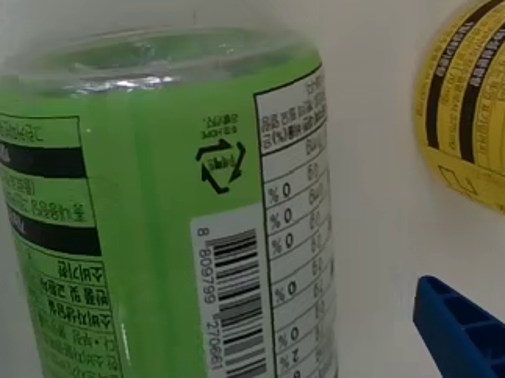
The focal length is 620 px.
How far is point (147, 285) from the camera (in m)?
0.10
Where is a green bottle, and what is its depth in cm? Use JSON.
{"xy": [179, 308], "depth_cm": 9.8}
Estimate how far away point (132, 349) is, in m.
0.10
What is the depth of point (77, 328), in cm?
10.4
